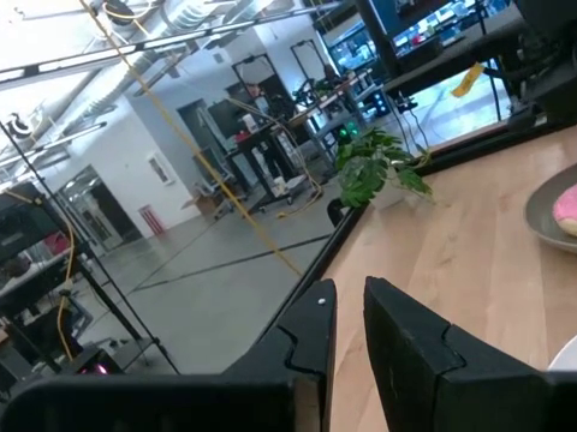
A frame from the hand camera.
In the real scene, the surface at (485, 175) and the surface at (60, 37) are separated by 4.38 m, point to point.
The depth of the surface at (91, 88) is 4.73 m.
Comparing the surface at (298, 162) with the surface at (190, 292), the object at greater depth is the surface at (298, 162).
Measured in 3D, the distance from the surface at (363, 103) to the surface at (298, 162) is 0.96 m.
